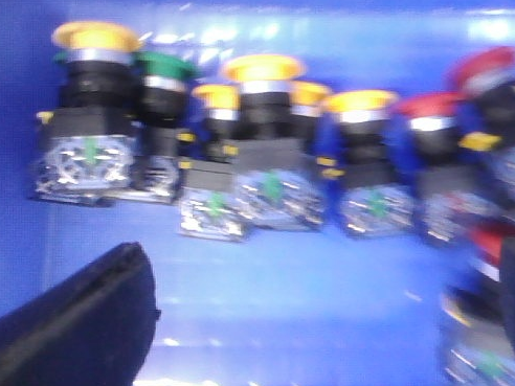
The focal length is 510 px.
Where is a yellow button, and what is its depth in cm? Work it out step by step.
Position in the image: (75, 35)
Endpoints: (96, 47), (97, 20)
Size in the image = sqrt((97 - 96)^2 + (47 - 20)^2) = 27 px
Physical size: about 1.2 cm
Distance from the camera = focal length * physical size / size in the image = 510 * 1.2 / 27 = 22.7 cm
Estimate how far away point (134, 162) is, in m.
0.235
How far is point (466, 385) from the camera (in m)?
0.245
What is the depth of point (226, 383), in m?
0.272
